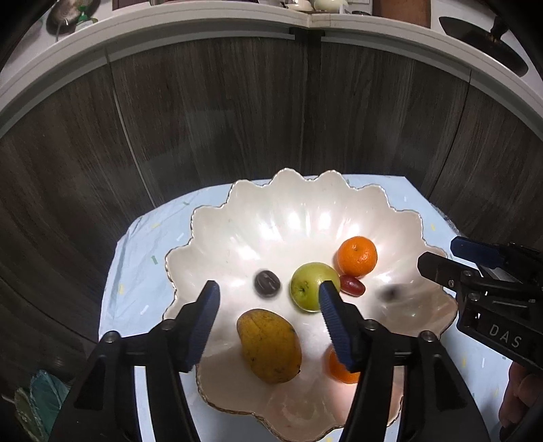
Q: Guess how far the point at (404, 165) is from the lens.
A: 14.9 in
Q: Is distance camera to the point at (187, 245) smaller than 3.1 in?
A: no
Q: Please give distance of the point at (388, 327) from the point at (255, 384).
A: 5.7 in
